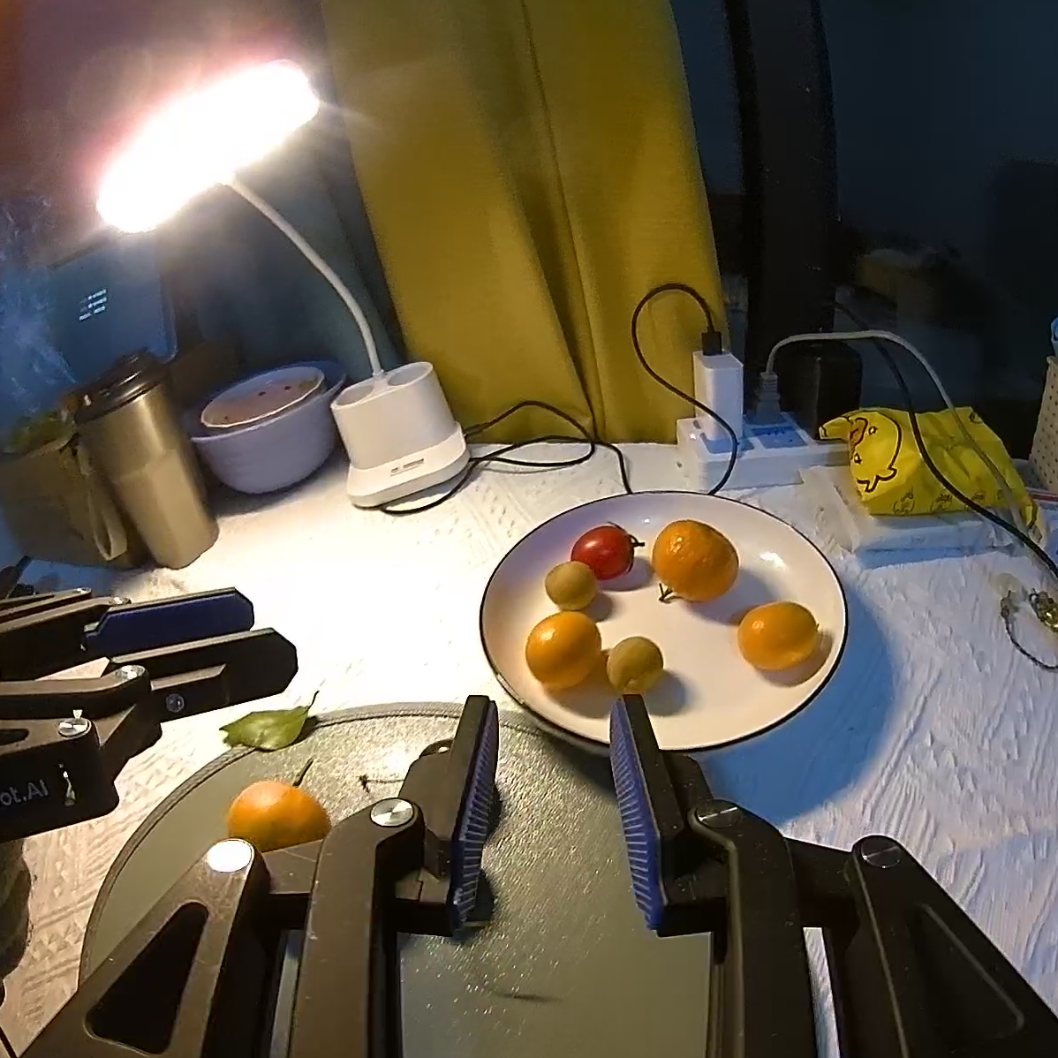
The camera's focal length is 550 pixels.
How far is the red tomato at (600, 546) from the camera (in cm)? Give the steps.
True span: about 3.1 cm
Endpoints: (583, 533), (629, 568)
Span in pixels = sqrt((629 - 583)^2 + (568 - 533)^2) = 58 px
Distance from the camera = focal length * true span / span in pixels = 550 * 3.1 / 58 = 29.4 cm
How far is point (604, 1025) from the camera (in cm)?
13.3
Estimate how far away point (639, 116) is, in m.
0.247
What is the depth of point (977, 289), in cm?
34.7
